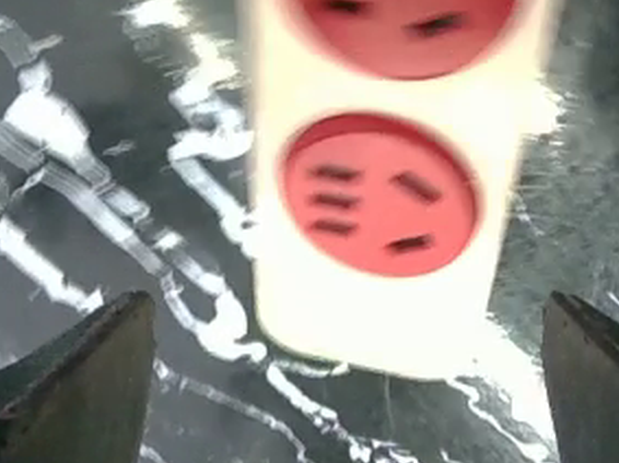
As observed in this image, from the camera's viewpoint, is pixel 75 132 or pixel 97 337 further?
pixel 75 132

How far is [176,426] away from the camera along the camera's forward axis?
0.927ft

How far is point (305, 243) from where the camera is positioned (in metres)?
0.164

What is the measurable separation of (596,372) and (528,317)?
8.9 centimetres

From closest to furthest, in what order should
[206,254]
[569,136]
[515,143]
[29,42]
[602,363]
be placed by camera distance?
[602,363]
[515,143]
[569,136]
[29,42]
[206,254]

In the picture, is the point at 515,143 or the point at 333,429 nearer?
the point at 515,143

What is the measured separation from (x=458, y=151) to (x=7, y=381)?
0.250ft

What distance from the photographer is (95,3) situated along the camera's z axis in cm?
17.7

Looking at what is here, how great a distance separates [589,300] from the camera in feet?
0.635

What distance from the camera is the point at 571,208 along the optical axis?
17.7cm

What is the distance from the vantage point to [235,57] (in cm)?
17.6

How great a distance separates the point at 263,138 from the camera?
0.151 metres

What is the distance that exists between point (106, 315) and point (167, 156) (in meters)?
0.071

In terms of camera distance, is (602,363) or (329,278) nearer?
(602,363)

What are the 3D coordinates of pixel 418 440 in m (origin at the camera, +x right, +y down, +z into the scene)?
(0.032, 0.061, 0.250)

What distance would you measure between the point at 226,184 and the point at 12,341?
0.114m

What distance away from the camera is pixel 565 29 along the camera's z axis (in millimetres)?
151

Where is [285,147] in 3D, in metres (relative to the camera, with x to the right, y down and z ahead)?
(-0.004, -0.015, 0.150)

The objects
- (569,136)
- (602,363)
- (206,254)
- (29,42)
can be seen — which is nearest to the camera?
(602,363)

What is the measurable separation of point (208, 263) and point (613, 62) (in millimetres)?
114

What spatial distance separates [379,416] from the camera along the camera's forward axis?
9.74 inches

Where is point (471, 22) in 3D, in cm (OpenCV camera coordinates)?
(2.3, -3.0, 12.2)
